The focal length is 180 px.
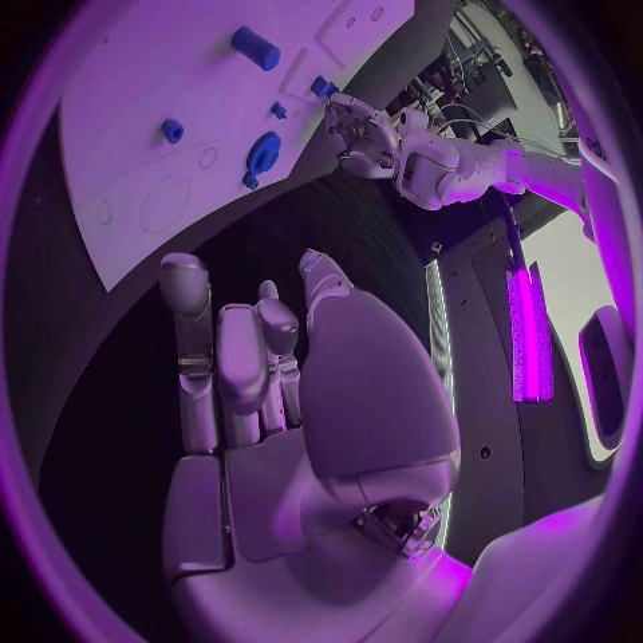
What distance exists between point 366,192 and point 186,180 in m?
2.193

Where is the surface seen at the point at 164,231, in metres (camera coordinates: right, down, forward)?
(-0.185, -0.087, 0.160)

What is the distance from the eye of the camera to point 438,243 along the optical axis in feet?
7.083

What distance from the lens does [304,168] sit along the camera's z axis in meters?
0.435

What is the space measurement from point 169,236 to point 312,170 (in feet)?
1.555

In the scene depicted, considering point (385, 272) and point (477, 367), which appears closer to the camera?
point (477, 367)

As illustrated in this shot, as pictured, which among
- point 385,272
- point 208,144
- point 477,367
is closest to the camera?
point 208,144

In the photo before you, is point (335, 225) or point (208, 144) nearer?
point (208, 144)

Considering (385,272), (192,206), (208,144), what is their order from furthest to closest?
(385,272) → (192,206) → (208,144)

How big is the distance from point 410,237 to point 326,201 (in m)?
1.587

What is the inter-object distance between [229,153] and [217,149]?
2.5 cm

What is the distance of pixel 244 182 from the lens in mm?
240

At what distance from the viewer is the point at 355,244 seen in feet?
4.669

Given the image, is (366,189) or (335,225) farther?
(366,189)

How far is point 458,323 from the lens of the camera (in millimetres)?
1492

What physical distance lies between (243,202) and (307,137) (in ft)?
0.553

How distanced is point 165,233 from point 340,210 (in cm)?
146.9

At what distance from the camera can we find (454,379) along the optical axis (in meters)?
1.239

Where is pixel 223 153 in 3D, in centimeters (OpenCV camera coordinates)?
(-11.1, -15.9, 16.0)

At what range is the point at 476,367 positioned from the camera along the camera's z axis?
3.687ft

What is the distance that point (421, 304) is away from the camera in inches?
77.25

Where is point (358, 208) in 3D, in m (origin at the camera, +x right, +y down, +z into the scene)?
(0.413, -0.907, 1.641)

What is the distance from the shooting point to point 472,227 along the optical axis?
1.887 metres
